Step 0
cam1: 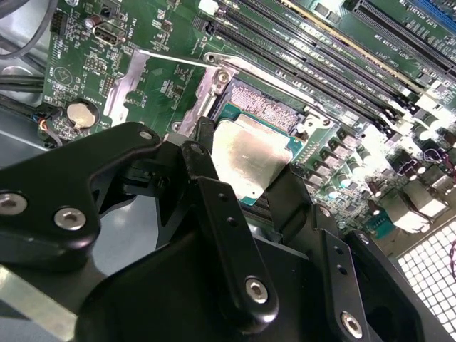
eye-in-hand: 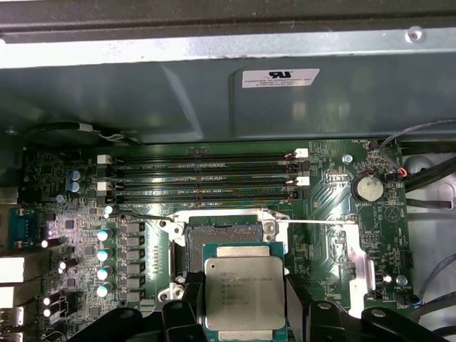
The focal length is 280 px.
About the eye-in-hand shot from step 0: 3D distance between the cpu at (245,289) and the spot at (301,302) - 3.8 cm
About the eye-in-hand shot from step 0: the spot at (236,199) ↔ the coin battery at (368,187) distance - 10.1 cm
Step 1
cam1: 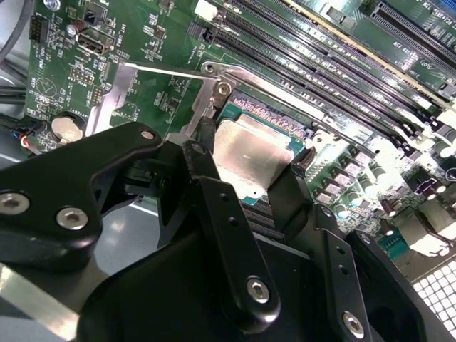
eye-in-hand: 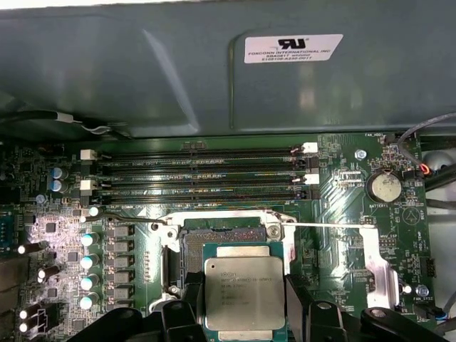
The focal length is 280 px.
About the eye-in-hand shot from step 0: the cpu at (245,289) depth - 14.7 cm
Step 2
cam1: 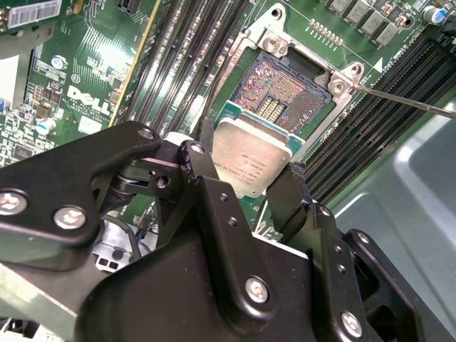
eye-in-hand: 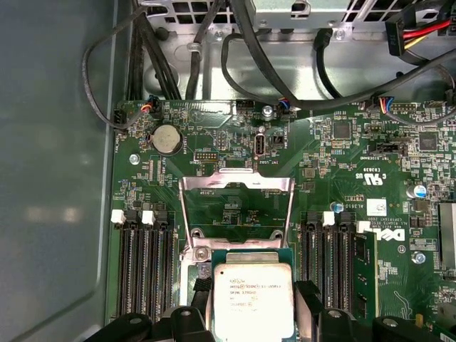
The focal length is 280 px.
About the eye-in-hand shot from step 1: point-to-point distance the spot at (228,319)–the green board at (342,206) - 10.8 cm
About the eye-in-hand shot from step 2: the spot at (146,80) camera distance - 22.5 cm
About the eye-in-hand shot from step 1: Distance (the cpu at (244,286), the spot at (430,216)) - 15.7 cm
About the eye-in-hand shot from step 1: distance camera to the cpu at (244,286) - 15.0 cm
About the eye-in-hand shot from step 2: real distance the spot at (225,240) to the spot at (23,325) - 11.1 cm
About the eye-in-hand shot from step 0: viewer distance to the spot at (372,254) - 21.5 cm
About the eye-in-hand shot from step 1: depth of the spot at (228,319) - 14.7 cm
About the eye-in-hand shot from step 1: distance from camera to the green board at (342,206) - 19.6 cm
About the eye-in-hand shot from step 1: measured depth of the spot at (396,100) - 14.3 cm
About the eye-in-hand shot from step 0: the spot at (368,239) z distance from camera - 21.6 cm
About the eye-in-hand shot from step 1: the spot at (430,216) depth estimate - 20.9 cm
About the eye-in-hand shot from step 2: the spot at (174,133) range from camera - 19.8 cm
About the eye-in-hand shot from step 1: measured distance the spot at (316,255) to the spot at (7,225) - 21.8 cm
